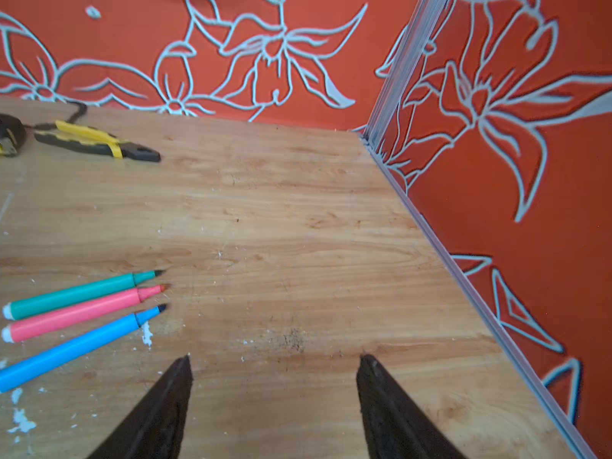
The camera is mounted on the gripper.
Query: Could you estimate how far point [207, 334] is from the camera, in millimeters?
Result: 236 mm.
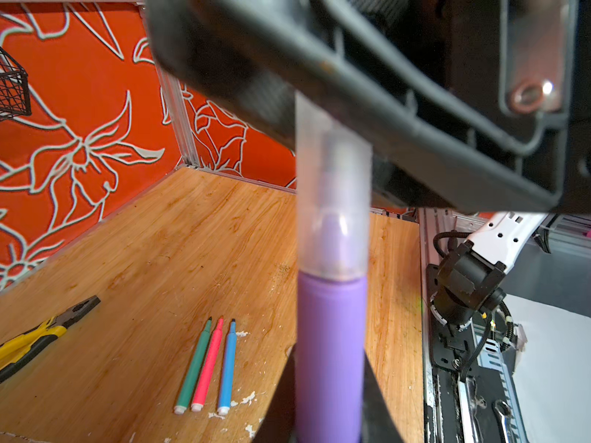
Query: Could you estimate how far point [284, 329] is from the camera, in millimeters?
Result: 428 mm.
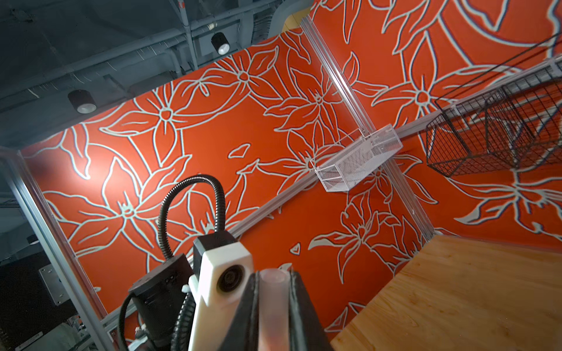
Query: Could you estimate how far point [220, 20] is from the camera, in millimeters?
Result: 2253 mm.
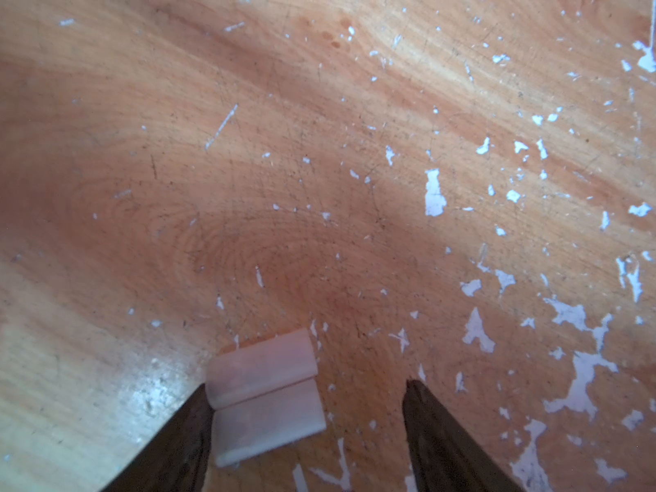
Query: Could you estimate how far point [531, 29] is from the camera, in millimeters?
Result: 141 mm.
